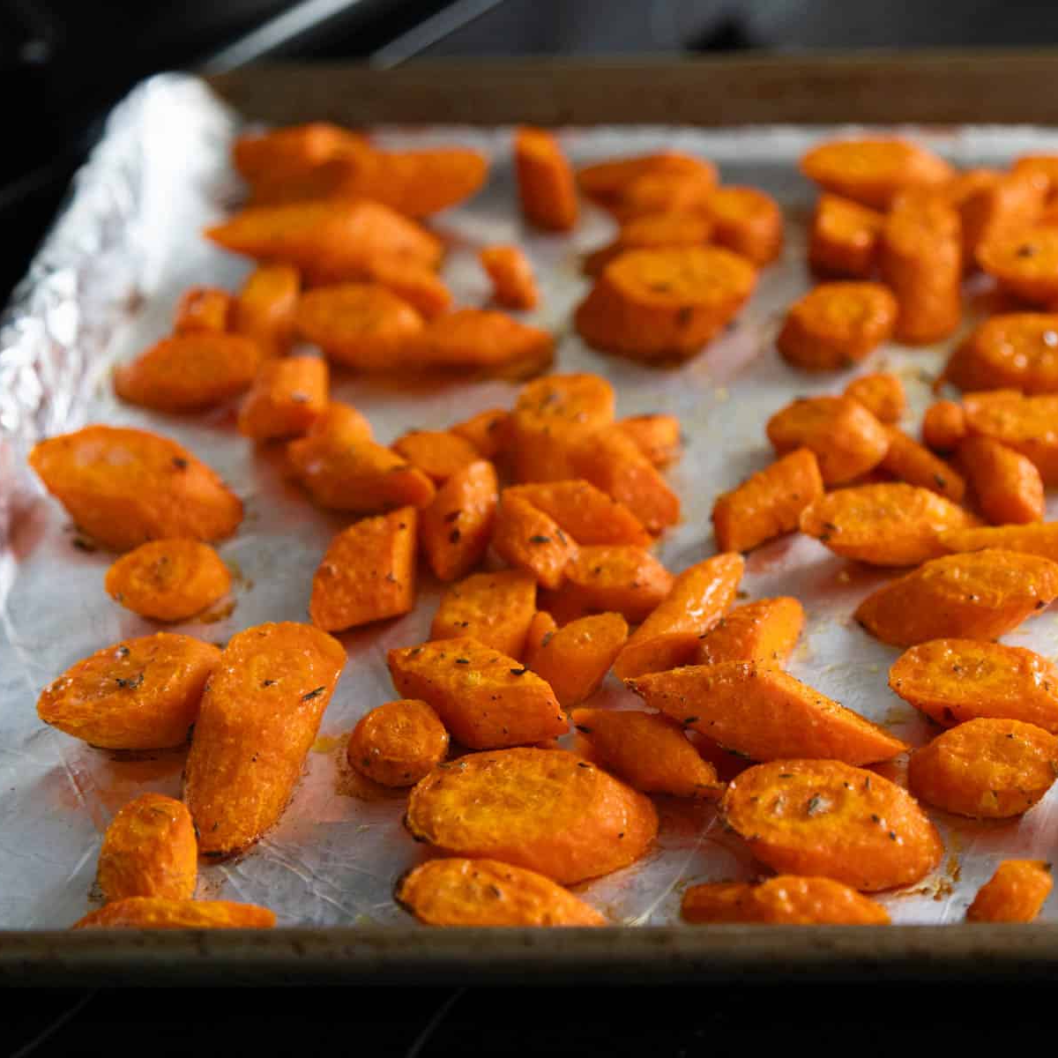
What gripper opening do I need for the carrot round @ x=534, y=813? Answer in a sentence.

Side to side, the width of the carrot round @ x=534, y=813 is about 23 millimeters.

Jaw opening for the carrot chunk @ x=763, y=712? Answer in a sentence.

Measured across, the carrot chunk @ x=763, y=712 comes to 19 millimeters.

Camera distance of the carrot round @ x=534, y=813? Answer in a sentence.

Looking through the camera, the carrot round @ x=534, y=813 is about 422 millimeters away.

